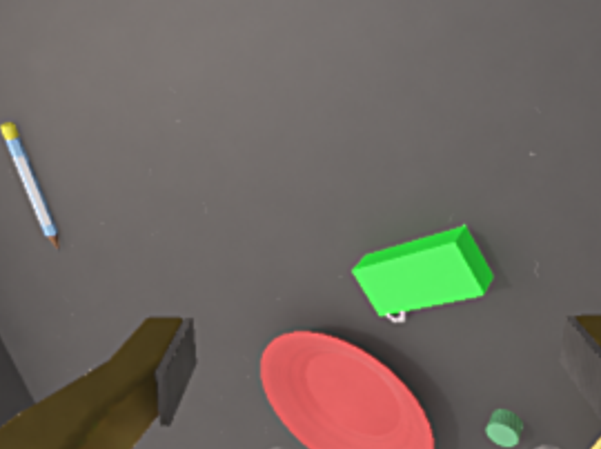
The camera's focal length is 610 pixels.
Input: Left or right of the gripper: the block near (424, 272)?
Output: Right.
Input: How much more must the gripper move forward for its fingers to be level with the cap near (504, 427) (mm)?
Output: 200mm.
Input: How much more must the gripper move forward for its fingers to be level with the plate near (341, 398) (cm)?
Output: 28.0cm.
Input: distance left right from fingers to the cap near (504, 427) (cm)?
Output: Right: 9.6cm.
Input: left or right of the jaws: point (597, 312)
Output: Right.
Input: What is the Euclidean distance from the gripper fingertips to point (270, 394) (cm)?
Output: 36.5cm.
